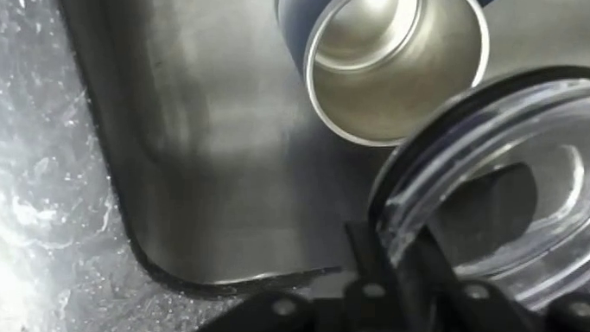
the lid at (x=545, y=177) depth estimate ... 18.6 centimeters.
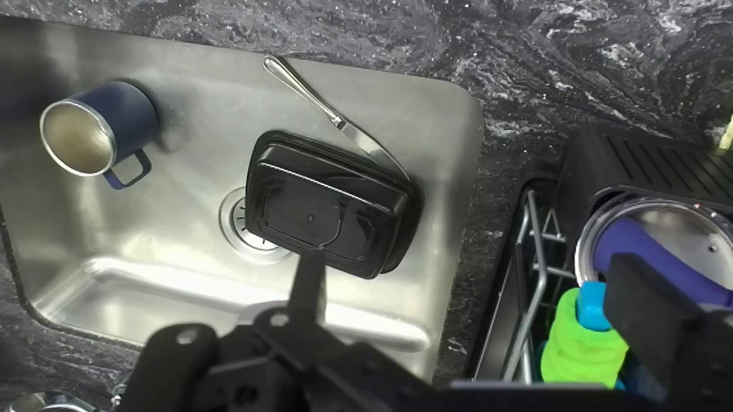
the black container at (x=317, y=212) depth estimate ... 64.3 centimeters.
